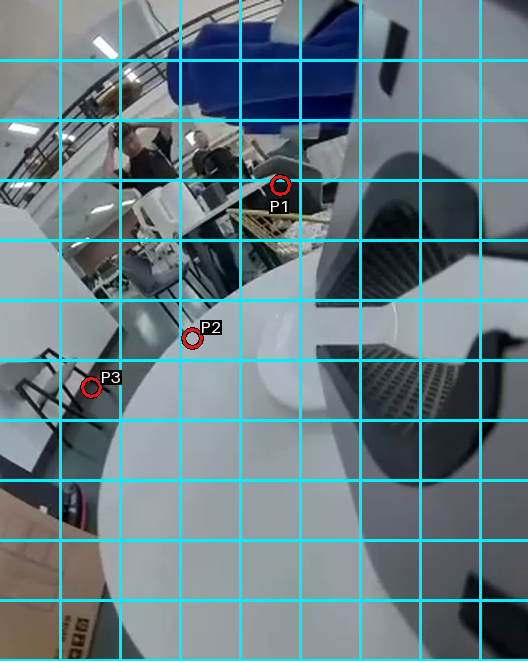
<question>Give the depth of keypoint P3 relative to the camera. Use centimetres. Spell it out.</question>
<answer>One hundred ninety-five centimetres.</answer>
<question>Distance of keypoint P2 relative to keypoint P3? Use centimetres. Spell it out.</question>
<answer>Two hundred twenty-nine centimetres.</answer>
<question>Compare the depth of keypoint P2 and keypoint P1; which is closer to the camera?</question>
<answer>Keypoint P2.</answer>
